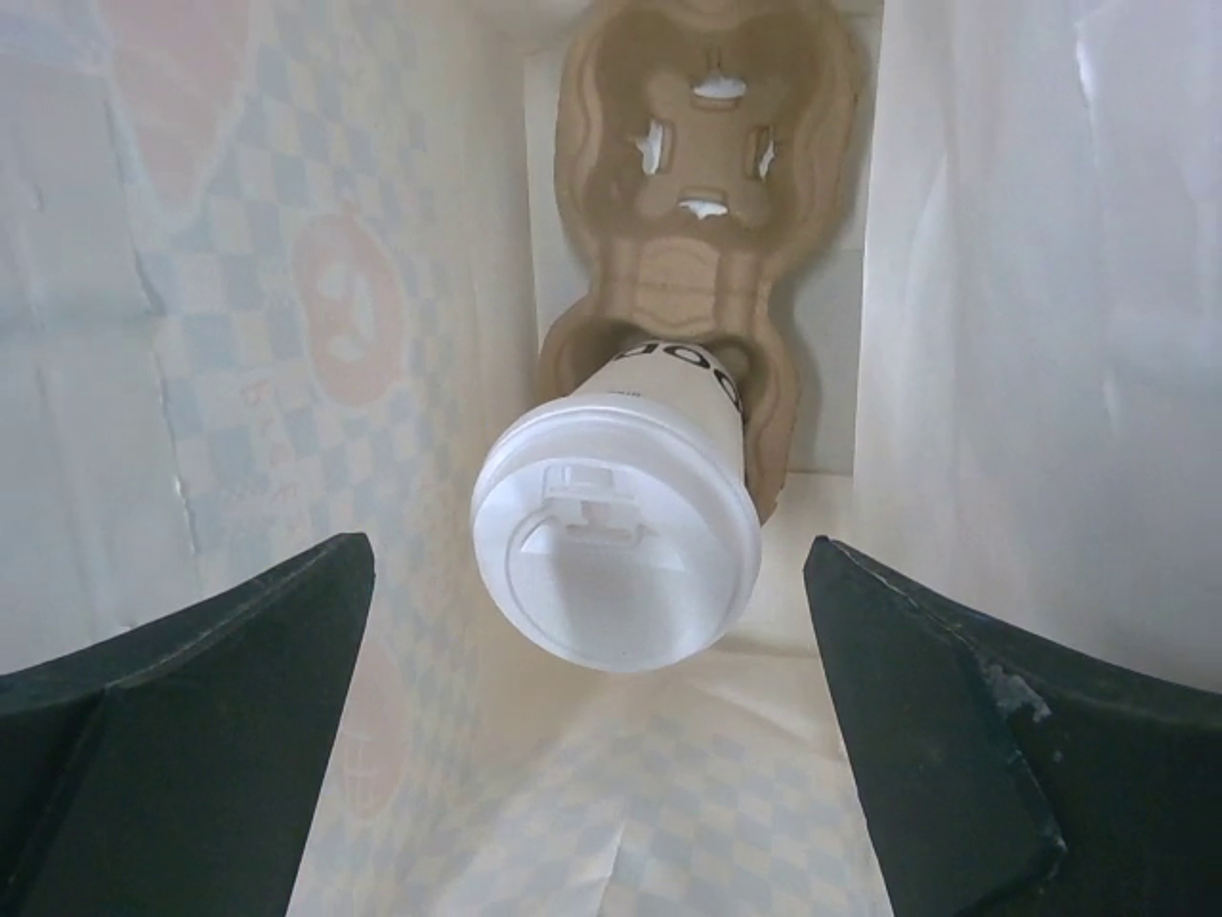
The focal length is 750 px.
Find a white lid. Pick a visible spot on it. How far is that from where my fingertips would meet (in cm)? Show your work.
Where the fingertips would meet: pixel (589, 556), depth ≈ 14.9 cm
White lid: pixel (613, 524), depth ≈ 21.1 cm
Ahead = object depth − fingertip depth = 21.1 − 14.9 = 6.2 cm
Right of the fingertips ≈ 0.6 cm
Down from the fingertips ≈ -0.1 cm
Distance = √(ahead² + right² + down²) = √(6.2² + 0.6² + (-0.1)²) = 6.2 cm
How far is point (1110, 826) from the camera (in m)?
0.06
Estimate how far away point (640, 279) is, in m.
0.29
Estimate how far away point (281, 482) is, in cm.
17.3
